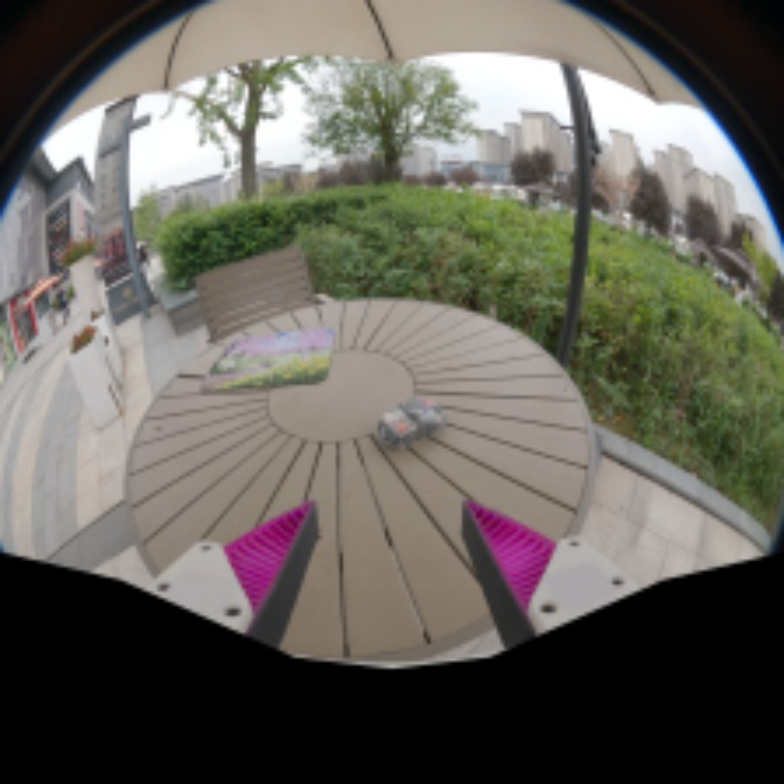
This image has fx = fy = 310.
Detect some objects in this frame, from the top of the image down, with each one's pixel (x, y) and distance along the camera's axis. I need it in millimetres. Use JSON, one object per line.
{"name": "brown slatted bench", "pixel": [239, 295], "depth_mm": 1120}
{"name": "colorful landscape picture", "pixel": [295, 358], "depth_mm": 598}

